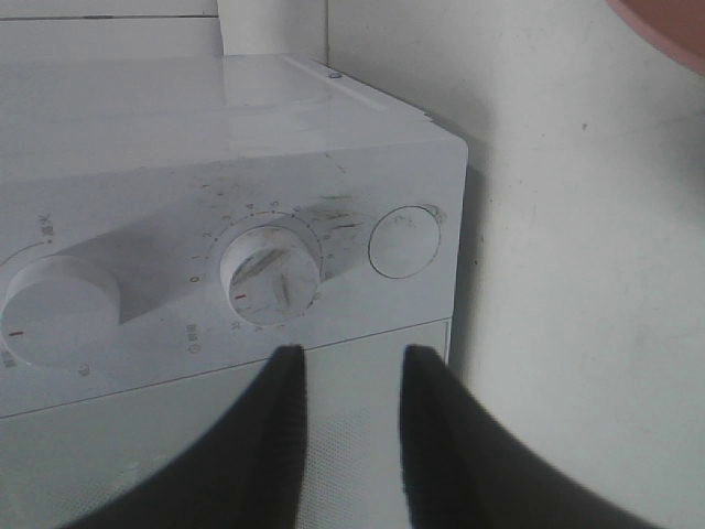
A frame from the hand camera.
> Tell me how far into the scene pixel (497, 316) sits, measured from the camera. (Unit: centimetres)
27.1 cm
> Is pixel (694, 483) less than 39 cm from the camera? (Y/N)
Y
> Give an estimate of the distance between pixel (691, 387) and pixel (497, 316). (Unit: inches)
4.1 in
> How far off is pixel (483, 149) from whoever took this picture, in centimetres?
26.2 cm
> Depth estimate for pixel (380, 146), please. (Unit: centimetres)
22.7 cm
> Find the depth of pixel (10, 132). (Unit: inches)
9.2 in
